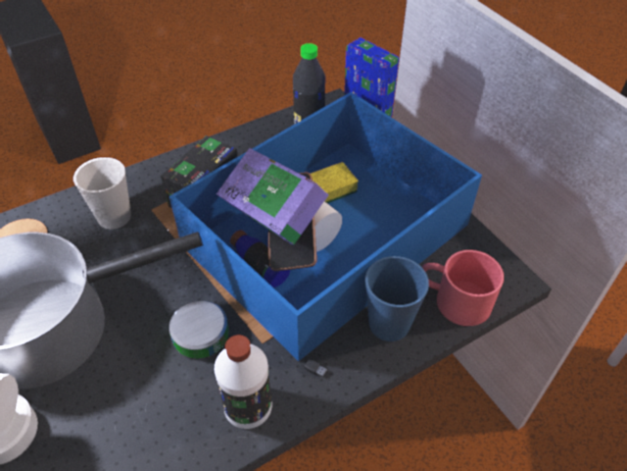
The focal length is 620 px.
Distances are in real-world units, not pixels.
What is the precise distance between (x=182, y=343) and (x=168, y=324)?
73 millimetres

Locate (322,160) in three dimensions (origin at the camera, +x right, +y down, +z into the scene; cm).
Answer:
(1.8, -14.5, 118.9)

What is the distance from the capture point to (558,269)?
1.221m

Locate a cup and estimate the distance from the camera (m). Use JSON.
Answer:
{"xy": [109, 200], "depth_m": 1.016}

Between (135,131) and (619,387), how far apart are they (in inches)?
73.43

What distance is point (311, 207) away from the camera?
0.895 metres

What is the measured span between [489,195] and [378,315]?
0.562 metres

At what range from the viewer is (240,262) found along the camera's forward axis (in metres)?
0.875

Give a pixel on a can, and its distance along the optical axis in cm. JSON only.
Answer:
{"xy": [199, 329], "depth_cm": 90.4}

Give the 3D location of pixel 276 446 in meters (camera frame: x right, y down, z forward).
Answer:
(-0.049, 0.283, 0.825)

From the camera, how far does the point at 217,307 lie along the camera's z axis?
929 millimetres

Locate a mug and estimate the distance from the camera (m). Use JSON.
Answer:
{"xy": [471, 280], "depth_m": 0.995}

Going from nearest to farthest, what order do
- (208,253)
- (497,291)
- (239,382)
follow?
1. (239,382)
2. (497,291)
3. (208,253)

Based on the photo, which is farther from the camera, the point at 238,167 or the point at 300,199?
the point at 238,167

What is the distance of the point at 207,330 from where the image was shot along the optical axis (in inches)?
35.55

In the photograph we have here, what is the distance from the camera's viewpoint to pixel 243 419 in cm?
81.9

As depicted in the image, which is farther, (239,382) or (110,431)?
(110,431)

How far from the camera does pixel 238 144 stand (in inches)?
48.21

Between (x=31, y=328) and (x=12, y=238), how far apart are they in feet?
0.457

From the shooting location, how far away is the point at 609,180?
1.024 meters

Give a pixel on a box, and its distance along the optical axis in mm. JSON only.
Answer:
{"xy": [272, 195], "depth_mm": 913}
